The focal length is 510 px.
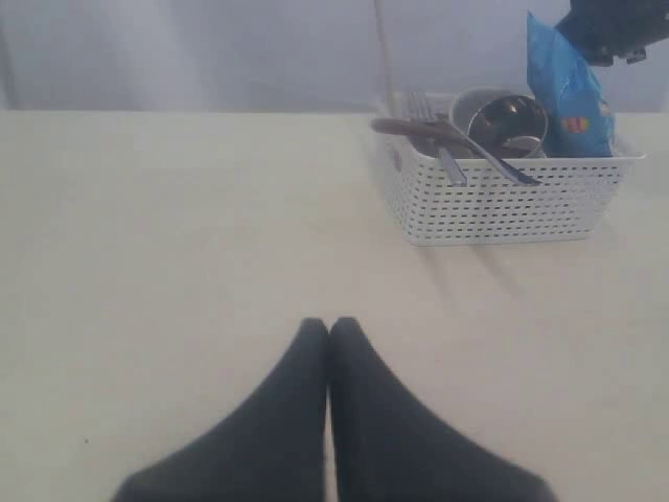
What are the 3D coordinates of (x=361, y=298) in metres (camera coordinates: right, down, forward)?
(0.022, 0.054, 0.395)

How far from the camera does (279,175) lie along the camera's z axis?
0.546 m

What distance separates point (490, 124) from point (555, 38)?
85mm

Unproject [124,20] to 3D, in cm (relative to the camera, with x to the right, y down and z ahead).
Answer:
(-30.6, -30.5, 76.5)

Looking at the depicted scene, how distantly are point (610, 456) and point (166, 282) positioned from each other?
314mm

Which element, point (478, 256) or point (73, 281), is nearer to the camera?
point (73, 281)

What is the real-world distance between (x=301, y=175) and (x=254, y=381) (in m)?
0.274

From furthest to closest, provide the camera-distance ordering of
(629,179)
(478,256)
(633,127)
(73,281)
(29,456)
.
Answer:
(633,127) > (629,179) > (478,256) > (73,281) > (29,456)

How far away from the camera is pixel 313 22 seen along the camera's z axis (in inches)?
29.68

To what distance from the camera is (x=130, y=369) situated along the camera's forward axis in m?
0.320

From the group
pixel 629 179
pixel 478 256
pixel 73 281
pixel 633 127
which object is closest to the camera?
pixel 73 281

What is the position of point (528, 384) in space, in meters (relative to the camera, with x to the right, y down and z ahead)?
(0.129, 0.103, 0.343)

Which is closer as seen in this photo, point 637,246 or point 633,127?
point 637,246

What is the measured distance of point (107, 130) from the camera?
58.7cm

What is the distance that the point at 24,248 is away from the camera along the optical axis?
403mm

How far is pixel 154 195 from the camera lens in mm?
489

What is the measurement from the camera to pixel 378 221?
488mm

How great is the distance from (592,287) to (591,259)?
4.2cm

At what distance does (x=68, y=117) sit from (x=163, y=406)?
0.431m

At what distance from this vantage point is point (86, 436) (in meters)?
0.282

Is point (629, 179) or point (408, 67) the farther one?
point (408, 67)

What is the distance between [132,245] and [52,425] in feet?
0.547

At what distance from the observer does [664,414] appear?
0.335 meters
